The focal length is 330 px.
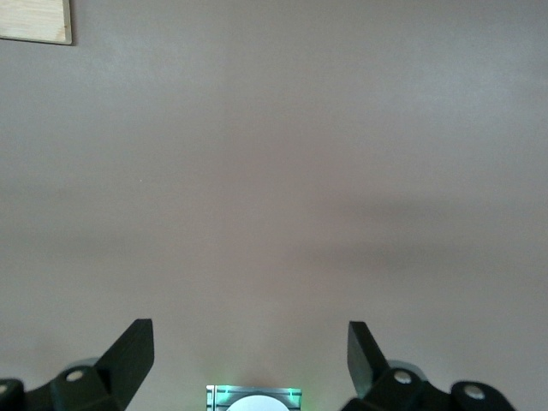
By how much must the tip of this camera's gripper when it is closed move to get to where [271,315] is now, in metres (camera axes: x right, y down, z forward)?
(0.002, 0.148, 0.468)

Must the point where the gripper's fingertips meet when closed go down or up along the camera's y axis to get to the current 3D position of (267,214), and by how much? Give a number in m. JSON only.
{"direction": "up", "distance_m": 0.046}

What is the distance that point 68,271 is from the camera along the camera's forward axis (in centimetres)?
59.6

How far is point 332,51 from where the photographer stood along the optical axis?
51.4 centimetres

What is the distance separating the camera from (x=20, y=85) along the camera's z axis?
51.3cm

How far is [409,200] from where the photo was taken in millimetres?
581

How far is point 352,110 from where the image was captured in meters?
0.54

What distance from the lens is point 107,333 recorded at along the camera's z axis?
0.63m

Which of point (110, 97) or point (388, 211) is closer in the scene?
point (110, 97)

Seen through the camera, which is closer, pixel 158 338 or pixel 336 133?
pixel 336 133

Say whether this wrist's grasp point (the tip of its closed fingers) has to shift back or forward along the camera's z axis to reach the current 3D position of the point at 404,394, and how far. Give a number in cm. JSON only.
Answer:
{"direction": "back", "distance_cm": 6.8}

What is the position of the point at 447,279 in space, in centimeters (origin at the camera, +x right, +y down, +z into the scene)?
(32.4, 13.8, 62.3)

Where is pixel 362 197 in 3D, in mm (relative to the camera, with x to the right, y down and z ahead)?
(150, -16, 576)

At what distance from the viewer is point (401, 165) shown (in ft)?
1.85

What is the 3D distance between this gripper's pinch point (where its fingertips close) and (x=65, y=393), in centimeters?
8.5

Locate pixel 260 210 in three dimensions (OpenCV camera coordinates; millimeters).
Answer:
(-27, 6, 577)

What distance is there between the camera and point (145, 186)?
22.05 inches

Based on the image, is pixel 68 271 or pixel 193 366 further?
pixel 193 366

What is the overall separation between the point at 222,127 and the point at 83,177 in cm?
25.0

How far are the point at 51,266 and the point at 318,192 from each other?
497 millimetres

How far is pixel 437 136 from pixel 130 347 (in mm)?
565

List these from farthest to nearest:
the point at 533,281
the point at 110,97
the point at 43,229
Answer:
1. the point at 533,281
2. the point at 43,229
3. the point at 110,97

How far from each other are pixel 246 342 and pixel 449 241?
427mm

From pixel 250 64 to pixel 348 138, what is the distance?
0.20 metres

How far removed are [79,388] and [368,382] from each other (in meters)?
0.09

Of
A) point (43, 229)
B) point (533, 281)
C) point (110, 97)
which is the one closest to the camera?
point (110, 97)

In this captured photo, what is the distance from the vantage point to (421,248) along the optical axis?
0.60m
